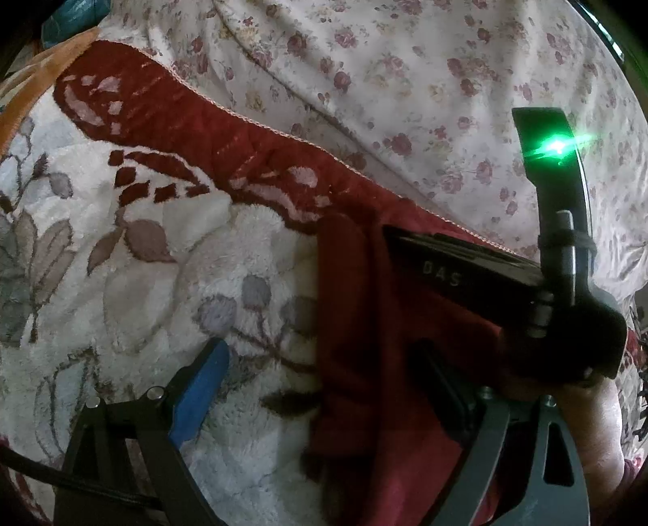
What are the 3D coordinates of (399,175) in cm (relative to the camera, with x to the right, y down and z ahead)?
(8.9, -10.9, 25.9)

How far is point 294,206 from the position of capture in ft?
0.585

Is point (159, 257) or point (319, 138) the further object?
point (319, 138)

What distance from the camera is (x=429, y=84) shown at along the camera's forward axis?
0.197 meters

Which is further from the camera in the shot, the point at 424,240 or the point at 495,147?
the point at 495,147

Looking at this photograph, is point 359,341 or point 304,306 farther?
point 304,306

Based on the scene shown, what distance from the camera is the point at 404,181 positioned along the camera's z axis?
10.31 inches

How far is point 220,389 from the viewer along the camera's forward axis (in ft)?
0.335

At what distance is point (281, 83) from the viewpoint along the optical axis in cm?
21.1

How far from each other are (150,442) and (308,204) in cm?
18.0

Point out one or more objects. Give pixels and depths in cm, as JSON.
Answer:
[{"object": "plush floral blanket", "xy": [142, 283], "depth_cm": 12.0}]

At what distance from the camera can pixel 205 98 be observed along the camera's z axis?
216 millimetres

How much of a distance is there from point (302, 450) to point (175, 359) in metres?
0.074

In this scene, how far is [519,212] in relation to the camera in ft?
0.820

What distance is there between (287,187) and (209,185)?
6.7cm

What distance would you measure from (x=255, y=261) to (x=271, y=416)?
3.36 inches

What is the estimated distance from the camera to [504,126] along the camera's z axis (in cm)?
20.0

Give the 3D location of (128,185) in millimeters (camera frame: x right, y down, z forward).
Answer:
(-168, -75, 161)
